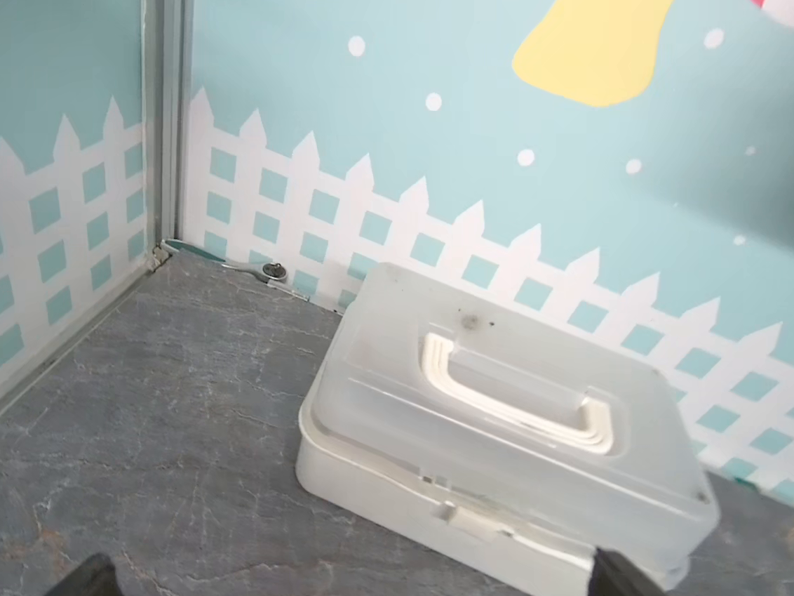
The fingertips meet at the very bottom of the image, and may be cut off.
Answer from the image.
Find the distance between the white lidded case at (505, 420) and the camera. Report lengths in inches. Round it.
The white lidded case at (505, 420) sits about 11 in away.
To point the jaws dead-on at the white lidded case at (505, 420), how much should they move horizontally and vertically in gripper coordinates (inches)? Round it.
The alignment correction needed for the white lidded case at (505, 420) in gripper coordinates is 4 in right and 4 in down.
